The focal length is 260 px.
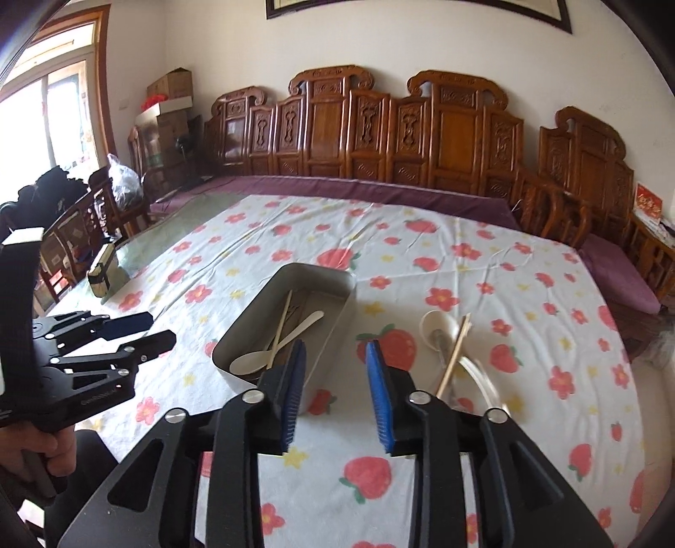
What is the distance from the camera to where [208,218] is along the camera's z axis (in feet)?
2.381

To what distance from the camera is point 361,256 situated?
0.505m

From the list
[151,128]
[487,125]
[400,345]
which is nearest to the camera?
[400,345]

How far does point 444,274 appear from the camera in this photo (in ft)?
1.477

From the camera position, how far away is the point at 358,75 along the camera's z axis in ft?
3.434

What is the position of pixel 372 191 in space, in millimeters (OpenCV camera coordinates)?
(165, -423, 1122)

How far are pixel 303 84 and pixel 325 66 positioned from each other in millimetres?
173

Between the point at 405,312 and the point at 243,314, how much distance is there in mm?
232

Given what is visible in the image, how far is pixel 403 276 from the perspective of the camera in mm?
449

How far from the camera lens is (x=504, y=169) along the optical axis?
3.227ft

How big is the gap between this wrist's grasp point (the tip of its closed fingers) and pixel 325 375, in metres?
0.181

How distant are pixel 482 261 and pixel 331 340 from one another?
377mm

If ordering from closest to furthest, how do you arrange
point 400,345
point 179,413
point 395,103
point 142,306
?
1. point 179,413
2. point 400,345
3. point 142,306
4. point 395,103

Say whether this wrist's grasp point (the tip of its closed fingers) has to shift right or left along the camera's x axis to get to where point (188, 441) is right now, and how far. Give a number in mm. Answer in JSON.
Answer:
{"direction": "left", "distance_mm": 44}

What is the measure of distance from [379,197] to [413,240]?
0.594m

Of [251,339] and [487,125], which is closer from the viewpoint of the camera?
[251,339]

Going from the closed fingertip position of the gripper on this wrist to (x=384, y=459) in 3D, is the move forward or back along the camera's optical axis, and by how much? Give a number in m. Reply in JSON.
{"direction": "forward", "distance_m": 0.087}

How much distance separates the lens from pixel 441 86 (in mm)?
926

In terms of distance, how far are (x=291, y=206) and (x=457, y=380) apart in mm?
637

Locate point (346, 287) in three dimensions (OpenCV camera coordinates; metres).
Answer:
(0.016, 0.005, 0.388)

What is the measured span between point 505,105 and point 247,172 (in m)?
1.600

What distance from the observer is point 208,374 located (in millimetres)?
303

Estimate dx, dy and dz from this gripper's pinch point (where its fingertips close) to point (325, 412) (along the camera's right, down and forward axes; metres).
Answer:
(-0.013, 0.106, 0.135)

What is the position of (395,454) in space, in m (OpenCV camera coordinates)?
(0.018, 0.052, 0.065)

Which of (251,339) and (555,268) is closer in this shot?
(251,339)

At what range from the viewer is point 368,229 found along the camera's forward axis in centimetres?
59.2

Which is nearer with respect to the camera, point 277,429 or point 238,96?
point 277,429
